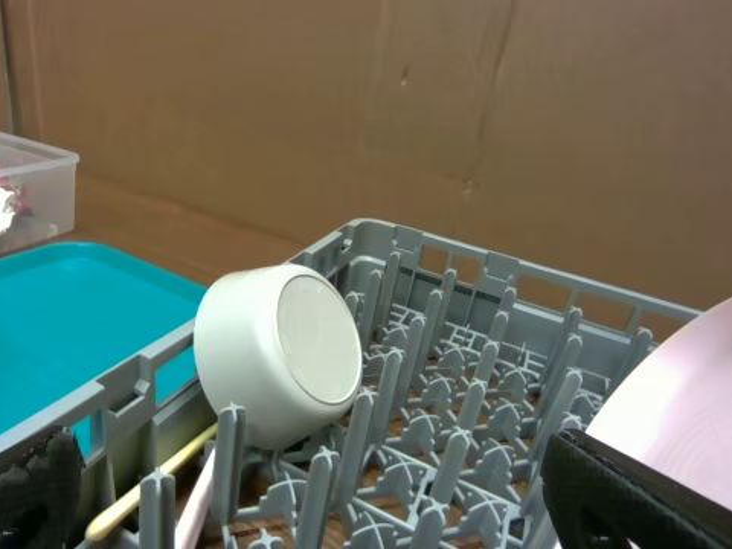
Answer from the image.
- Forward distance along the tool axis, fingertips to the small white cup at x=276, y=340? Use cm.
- about 15.8cm
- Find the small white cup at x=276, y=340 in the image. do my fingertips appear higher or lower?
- lower
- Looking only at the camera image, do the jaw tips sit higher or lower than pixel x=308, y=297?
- lower
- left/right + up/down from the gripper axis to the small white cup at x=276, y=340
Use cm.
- left by 2.0cm, then down by 7.5cm
